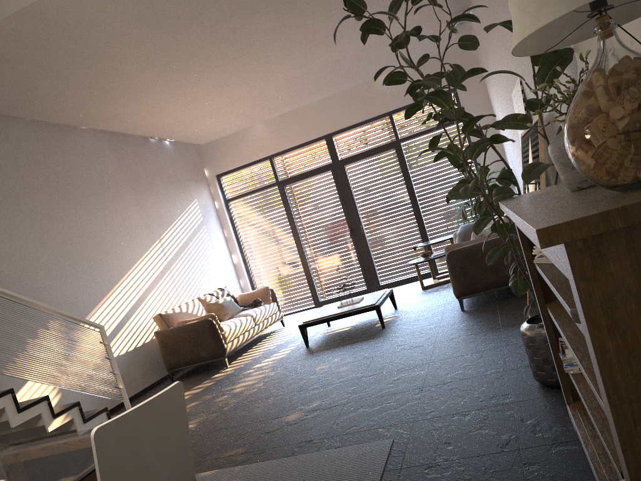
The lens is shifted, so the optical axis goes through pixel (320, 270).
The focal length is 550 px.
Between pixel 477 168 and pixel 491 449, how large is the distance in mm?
6348

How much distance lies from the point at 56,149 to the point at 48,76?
1800 mm

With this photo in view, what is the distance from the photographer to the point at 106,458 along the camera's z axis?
1733mm

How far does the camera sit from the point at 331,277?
33.4 feet

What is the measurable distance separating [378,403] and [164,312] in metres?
4.24

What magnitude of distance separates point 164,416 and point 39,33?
3.73 m

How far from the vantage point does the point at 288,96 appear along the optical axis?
8.46 metres

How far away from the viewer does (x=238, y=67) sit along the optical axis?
21.3 feet

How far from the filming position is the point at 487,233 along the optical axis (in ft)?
20.5

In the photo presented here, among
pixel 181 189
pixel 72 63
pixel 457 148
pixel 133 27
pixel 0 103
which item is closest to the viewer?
pixel 457 148

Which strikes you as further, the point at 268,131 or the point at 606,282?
the point at 268,131

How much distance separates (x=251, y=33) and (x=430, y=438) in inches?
172

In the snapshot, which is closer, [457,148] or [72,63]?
[457,148]

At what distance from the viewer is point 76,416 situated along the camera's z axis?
4787 mm

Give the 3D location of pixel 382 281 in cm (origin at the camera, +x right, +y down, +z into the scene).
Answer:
(111, 19, 992)

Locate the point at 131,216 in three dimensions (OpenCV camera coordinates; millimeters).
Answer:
(-2668, -772, 7834)

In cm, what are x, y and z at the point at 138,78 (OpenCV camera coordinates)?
(-193, -204, 587)

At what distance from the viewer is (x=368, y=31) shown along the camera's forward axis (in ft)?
12.8

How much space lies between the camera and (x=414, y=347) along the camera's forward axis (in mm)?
5236

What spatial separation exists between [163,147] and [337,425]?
6781mm

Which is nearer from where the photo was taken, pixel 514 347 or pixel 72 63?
pixel 514 347

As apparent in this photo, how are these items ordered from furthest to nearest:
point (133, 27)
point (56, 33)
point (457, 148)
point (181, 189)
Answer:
point (181, 189) → point (133, 27) → point (56, 33) → point (457, 148)

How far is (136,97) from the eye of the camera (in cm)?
643
